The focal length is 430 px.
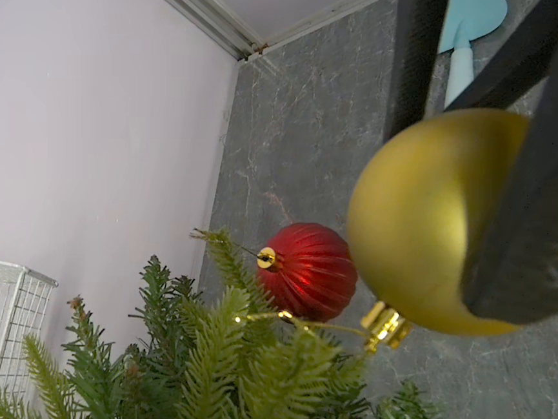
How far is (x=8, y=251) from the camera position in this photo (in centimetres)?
44.5

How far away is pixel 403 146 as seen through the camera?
0.406 feet

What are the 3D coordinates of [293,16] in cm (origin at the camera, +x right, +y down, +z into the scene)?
(1.2, -26.3, 69.9)

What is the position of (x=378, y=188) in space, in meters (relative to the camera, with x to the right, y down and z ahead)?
(0.023, -0.004, 0.124)

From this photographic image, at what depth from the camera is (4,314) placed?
0.43m

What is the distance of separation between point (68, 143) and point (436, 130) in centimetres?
50.3

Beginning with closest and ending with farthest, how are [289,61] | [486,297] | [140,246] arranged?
[486,297]
[140,246]
[289,61]

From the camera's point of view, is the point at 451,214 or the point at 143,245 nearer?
the point at 451,214

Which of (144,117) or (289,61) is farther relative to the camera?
(289,61)

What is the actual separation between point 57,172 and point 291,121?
319 millimetres

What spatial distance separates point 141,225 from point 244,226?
14.7cm

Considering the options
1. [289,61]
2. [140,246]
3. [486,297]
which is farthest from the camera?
[289,61]

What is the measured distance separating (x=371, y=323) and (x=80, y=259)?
0.47 m

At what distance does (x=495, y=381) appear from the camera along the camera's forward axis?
39.4 centimetres

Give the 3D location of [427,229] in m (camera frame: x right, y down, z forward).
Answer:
(0.032, 0.005, 0.116)

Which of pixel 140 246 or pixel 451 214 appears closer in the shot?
pixel 451 214

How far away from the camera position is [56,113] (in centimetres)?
51.0

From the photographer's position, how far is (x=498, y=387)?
1.283 ft

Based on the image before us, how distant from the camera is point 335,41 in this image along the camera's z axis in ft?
2.06

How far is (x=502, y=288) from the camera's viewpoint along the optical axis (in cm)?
10.3

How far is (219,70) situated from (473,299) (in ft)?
2.28

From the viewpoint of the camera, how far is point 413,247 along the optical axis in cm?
11.7

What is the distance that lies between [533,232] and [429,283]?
3.0cm
